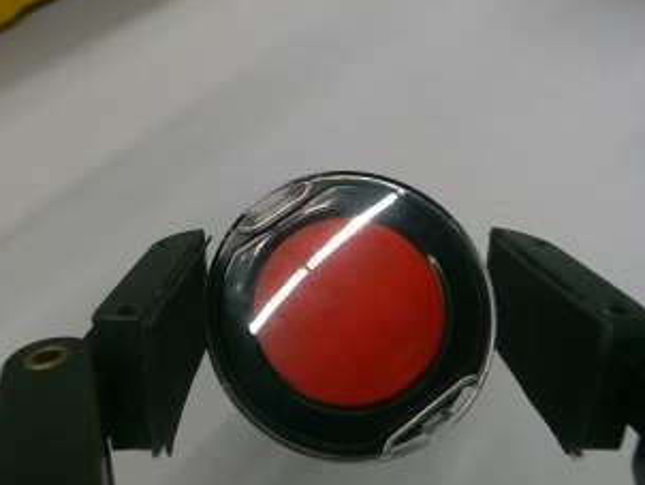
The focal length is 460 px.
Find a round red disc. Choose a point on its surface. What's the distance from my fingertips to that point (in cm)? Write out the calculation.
Where the fingertips would meet: pixel (340, 261), depth ≈ 11.2 cm
Round red disc: pixel (349, 308), depth ≈ 7.9 cm
Ahead = object depth - fingertip depth = 7.9 - 11.2 = -3.3 cm
Right of the fingertips ≈ -0.2 cm
Down from the fingertips ≈ 0.6 cm
Straight-line distance = √(ahead² + right² + down²) = √((-3.3)² + (-0.2)² + 0.6²) = 3.4 cm
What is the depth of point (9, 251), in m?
0.185
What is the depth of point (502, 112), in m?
0.220
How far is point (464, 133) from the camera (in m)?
0.214
